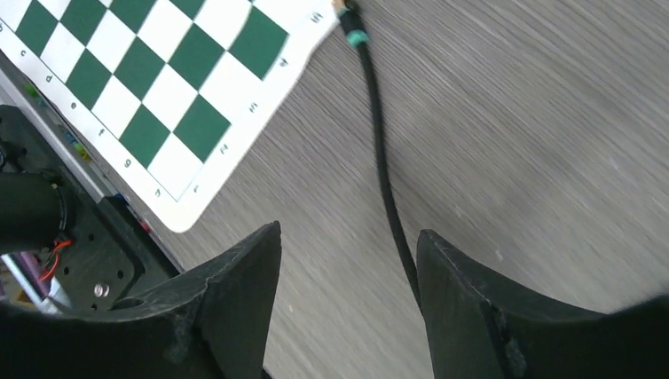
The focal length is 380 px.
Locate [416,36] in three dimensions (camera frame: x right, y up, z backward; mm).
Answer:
(50, 93, -232)

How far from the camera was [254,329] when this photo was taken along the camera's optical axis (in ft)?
0.368

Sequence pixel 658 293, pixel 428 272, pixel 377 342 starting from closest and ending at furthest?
pixel 428 272 → pixel 658 293 → pixel 377 342

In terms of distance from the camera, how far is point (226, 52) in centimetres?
27.5

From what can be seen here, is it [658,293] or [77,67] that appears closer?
[658,293]

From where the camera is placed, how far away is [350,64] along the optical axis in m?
0.247

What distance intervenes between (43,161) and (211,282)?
32.2 cm

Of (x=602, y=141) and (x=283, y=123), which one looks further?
(x=283, y=123)

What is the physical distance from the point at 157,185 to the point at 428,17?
228 millimetres

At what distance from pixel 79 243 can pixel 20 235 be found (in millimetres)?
38

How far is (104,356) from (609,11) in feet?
0.849

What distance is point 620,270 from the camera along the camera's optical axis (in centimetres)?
19.9

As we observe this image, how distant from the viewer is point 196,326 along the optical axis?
0.072 m

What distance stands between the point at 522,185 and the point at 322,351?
6.56 inches

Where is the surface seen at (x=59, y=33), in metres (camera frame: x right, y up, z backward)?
(-0.229, 0.130, -0.327)

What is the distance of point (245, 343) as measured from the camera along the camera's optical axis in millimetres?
103

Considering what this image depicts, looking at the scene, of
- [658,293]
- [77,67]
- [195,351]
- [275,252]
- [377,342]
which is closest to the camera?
[195,351]

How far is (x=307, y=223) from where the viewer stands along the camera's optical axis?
259mm

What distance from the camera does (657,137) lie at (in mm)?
192

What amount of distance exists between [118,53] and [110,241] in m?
0.147

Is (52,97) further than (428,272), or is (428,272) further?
(52,97)

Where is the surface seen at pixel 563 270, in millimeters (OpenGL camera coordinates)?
(129, -45, -208)

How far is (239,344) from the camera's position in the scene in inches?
3.81
